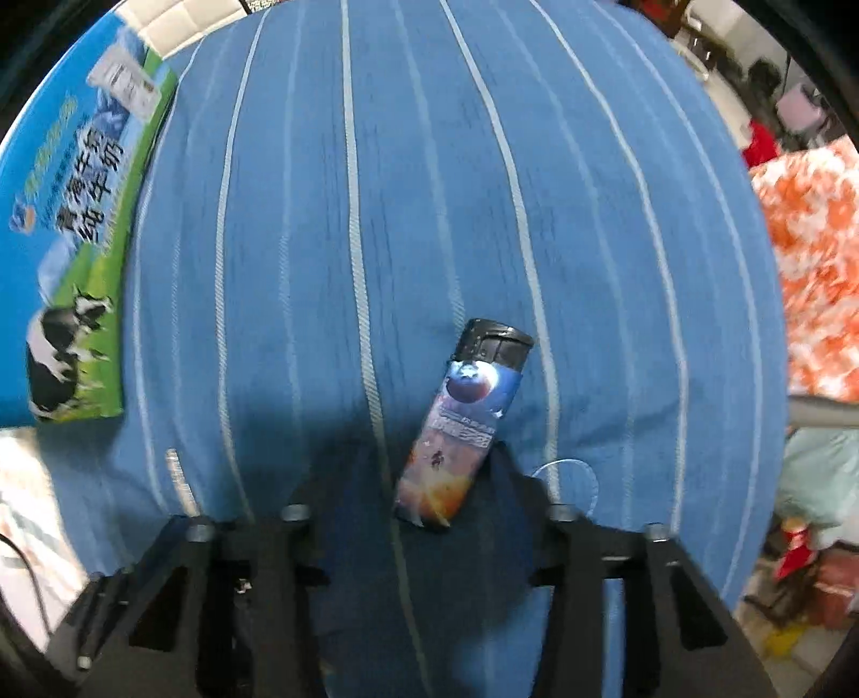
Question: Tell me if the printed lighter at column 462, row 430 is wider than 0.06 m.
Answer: No.

